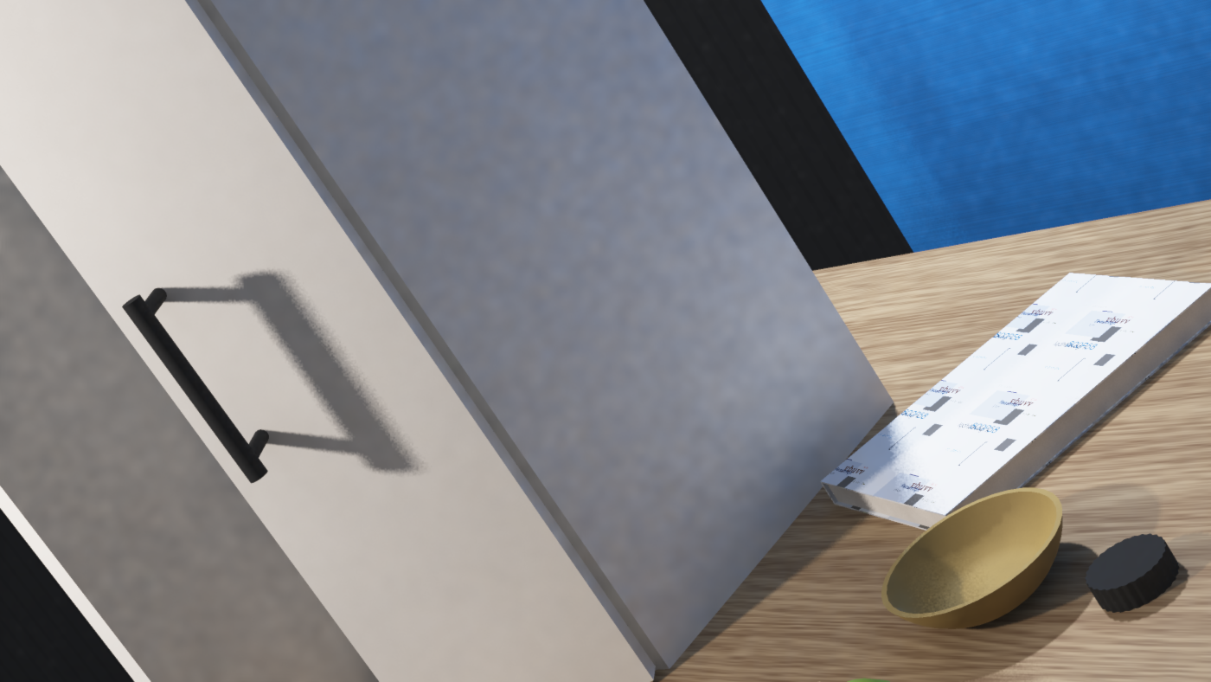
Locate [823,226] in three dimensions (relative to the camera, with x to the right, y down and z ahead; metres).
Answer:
(0.389, -0.204, 4.117)

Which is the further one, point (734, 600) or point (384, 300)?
point (734, 600)

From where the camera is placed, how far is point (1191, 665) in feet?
3.168

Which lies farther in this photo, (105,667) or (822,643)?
(105,667)

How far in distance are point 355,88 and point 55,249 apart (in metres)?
0.278

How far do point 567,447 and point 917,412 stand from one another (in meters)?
0.215

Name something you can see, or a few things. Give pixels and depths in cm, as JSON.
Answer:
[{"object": "bowl", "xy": [977, 561], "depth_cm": 113.9}, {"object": "book", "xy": [1021, 397], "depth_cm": 124.5}]

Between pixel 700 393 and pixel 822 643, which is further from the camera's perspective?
pixel 700 393

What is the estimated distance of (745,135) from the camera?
4.068 metres

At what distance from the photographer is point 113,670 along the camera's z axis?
4.737m

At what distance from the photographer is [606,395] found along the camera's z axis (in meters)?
1.246

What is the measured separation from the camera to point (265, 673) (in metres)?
1.392

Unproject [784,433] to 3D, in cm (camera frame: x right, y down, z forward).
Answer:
(10.3, 5.3, 132.5)

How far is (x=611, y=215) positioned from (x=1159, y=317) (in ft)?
0.983

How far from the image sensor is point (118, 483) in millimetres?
1349

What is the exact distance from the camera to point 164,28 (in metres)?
1.123

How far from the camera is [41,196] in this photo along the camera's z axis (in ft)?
3.819

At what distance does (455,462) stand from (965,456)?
10.61 inches
